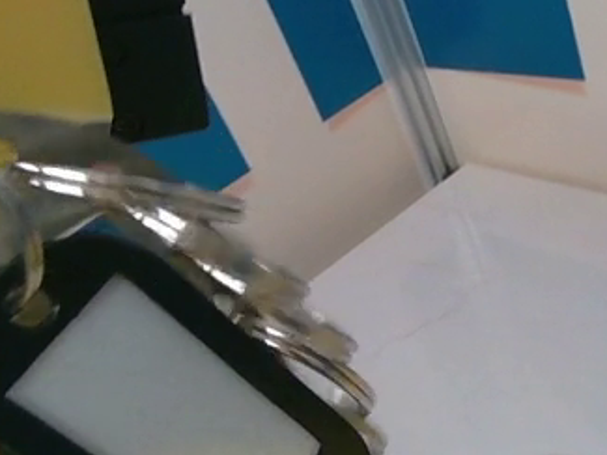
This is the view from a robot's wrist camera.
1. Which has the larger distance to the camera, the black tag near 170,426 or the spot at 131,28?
I'd go with the spot at 131,28.
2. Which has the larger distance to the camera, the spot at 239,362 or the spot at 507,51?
I'd go with the spot at 507,51.
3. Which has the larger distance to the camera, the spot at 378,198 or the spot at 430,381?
I'd go with the spot at 378,198.
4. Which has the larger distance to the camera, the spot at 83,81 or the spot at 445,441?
I'd go with the spot at 445,441.
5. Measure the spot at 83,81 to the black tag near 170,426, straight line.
It's about 45 mm.
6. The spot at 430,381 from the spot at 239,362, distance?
roughly 581 mm
